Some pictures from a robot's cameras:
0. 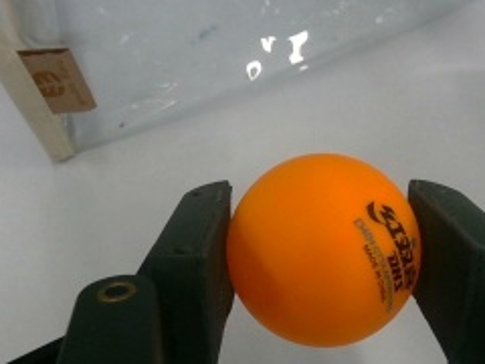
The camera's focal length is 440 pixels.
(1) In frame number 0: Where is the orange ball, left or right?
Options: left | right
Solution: right
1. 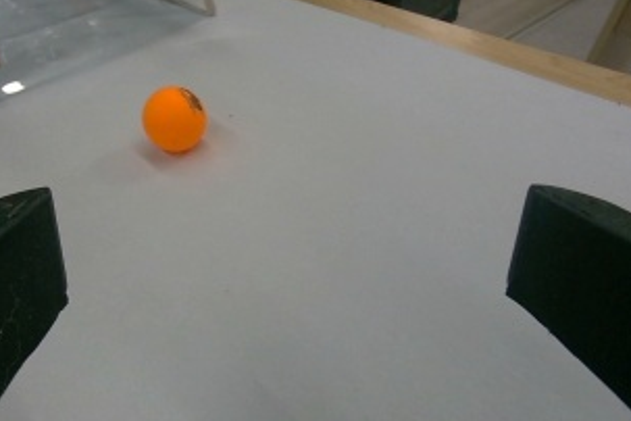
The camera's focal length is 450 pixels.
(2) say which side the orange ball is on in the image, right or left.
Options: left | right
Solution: left
